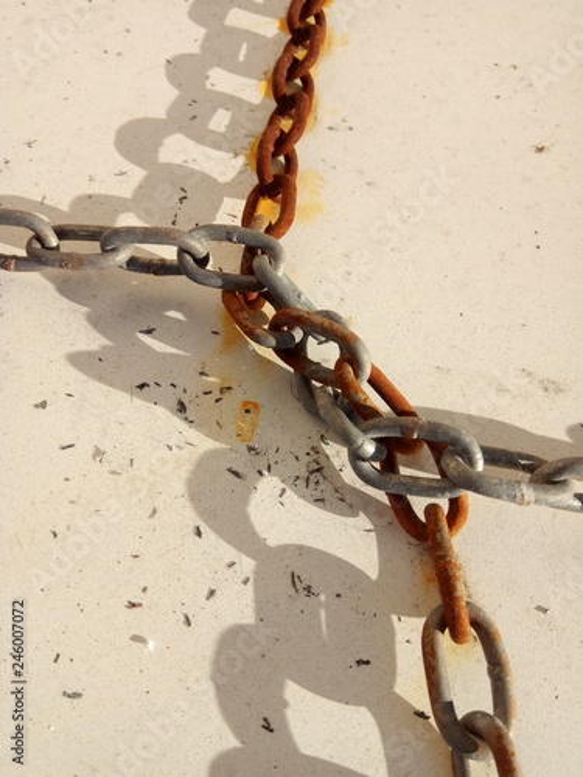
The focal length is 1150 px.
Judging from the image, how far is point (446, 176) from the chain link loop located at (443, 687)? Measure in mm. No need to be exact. 199 mm
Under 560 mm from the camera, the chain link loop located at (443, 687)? Yes
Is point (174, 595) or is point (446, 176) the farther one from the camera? Point (446, 176)
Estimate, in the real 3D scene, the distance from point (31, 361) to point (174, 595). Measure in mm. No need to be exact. 96 mm
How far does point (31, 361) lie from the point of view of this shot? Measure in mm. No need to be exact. 394 mm
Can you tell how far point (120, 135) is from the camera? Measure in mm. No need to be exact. 443 mm
